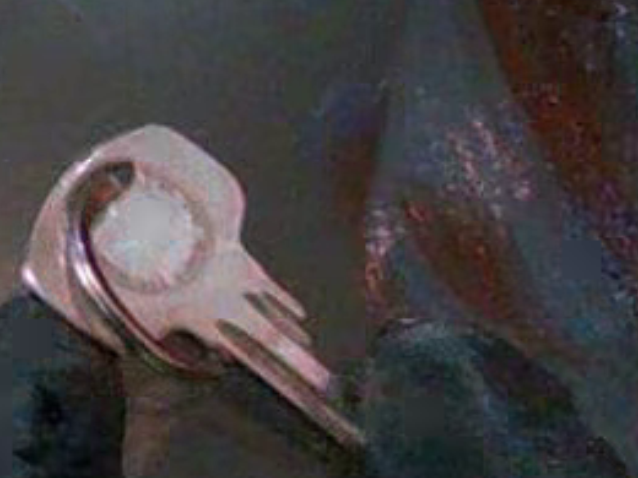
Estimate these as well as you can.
Relative to the spot at pixel (52, 324), the spot at pixel (435, 270) is further back by 3.1 centimeters.
The distance from the camera to the spot at pixel (148, 449) comes out to 10.9 centimeters.
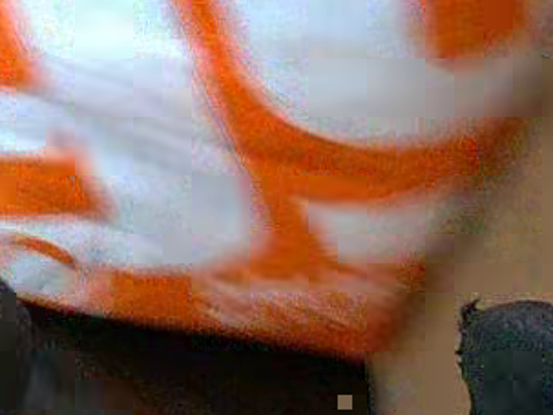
Relative to the spot at pixel (77, 72), the spot at pixel (130, 372) is further back by 6.9 centimeters.
The distance from the camera to the spot at pixel (500, 379) comes out to 9.5 centimeters.
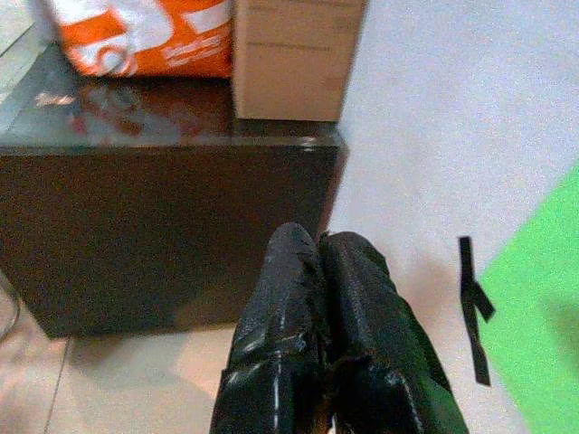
Relative to the spot at pixel (352, 240), the spot at pixel (450, 286) is further back by 27.7 centimeters.
The distance from the camera to the spot at pixel (70, 69) comes out to 64.6 centimeters.
